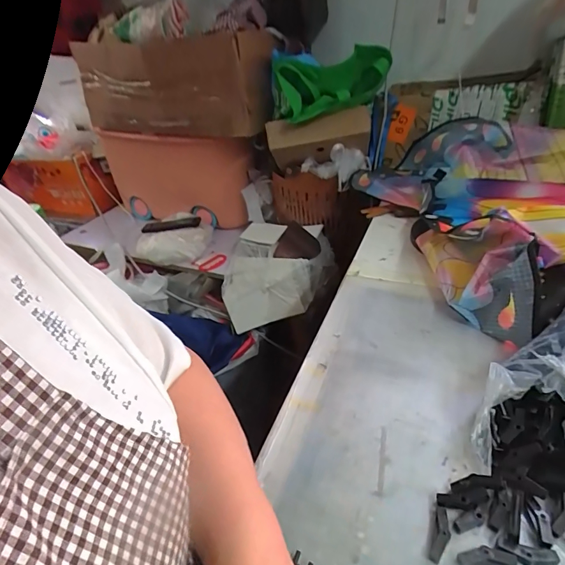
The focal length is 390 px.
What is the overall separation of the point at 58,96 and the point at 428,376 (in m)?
1.805

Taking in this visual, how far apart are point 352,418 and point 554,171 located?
562 mm

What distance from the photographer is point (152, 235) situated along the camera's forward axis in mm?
1074

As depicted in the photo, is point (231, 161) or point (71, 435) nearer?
point (71, 435)

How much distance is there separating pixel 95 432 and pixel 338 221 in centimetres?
85.1

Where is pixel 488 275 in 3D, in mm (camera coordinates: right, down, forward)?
(248, -8, 469)

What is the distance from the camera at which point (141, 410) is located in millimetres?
253

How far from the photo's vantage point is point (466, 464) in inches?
14.07

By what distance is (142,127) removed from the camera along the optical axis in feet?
3.324

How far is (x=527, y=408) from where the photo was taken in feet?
1.197

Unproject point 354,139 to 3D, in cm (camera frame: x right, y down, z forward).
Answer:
(15.7, -30.9, 84.3)

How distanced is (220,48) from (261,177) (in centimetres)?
35.9

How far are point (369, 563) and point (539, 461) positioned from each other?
0.167 metres

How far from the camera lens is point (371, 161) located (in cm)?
93.1

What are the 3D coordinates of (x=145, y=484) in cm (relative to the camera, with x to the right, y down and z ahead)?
(-7.6, 11.2, 21.5)

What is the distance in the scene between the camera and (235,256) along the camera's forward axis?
101.8 cm

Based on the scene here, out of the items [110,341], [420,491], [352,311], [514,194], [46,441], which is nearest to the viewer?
[46,441]

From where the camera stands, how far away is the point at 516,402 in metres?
0.363

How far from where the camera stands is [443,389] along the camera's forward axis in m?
0.433

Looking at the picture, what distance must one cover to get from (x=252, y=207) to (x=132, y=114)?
38.5 centimetres

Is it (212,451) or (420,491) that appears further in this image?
(420,491)

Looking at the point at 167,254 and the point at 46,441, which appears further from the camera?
the point at 167,254

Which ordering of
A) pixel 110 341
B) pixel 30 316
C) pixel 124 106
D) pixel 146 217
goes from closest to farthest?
pixel 30 316
pixel 110 341
pixel 124 106
pixel 146 217
